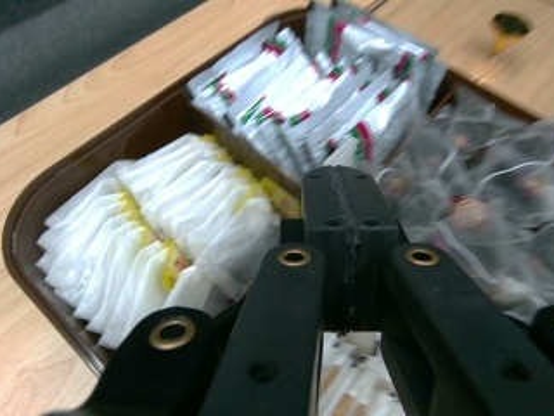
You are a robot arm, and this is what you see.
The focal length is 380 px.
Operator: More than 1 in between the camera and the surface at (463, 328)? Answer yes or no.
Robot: Yes.
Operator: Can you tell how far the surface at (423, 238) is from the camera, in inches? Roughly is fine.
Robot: 7
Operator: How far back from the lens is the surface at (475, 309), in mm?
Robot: 60
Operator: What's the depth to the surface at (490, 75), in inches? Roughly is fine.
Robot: 12
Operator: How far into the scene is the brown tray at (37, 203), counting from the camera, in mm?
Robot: 202
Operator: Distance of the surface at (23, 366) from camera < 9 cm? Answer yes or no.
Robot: No.
